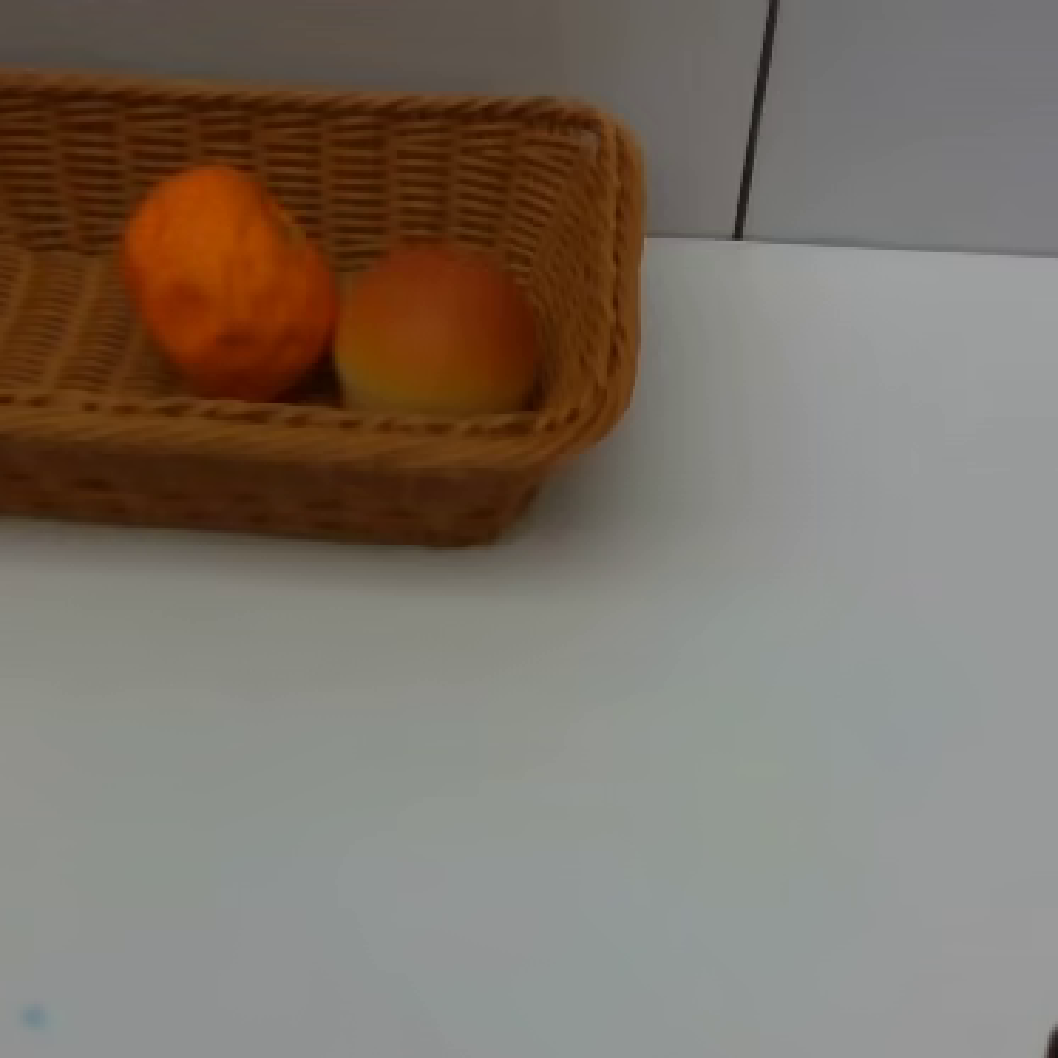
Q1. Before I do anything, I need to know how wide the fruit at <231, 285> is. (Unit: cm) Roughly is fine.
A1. 7

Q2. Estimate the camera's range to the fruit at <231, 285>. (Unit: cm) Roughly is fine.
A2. 50

